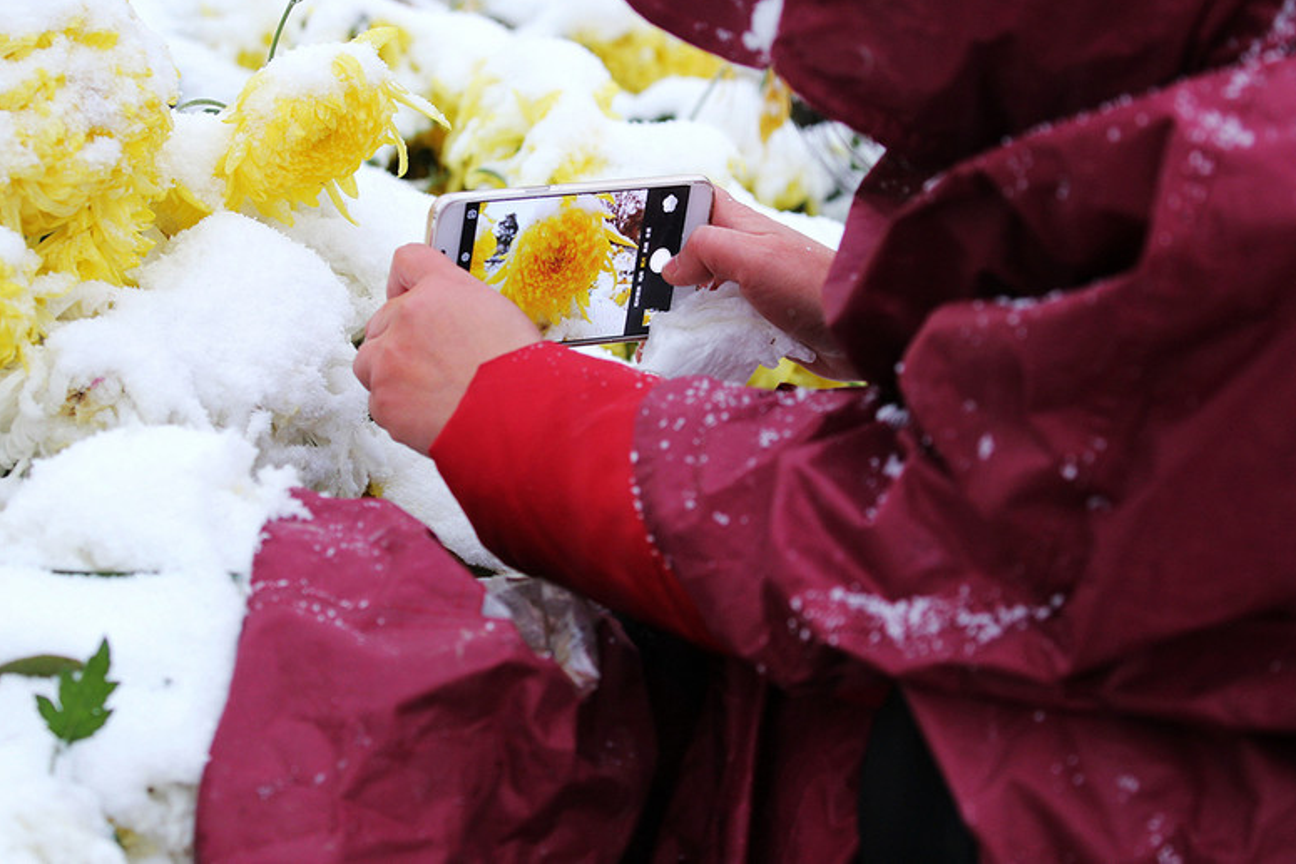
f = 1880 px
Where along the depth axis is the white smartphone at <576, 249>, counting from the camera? 110.2 cm
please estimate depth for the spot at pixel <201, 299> 97.4 cm
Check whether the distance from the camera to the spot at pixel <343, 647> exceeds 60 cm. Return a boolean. True
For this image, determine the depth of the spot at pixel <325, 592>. 85.7 cm
